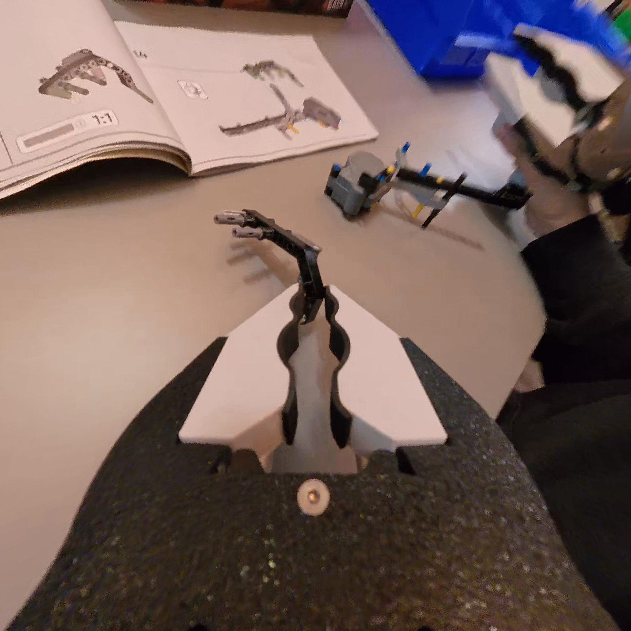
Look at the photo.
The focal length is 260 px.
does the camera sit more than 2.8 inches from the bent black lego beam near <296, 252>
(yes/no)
Yes
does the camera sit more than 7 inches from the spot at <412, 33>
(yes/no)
Yes
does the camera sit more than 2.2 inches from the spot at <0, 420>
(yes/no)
Yes
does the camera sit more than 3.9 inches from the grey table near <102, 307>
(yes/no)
Yes
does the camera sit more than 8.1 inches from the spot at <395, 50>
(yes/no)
Yes
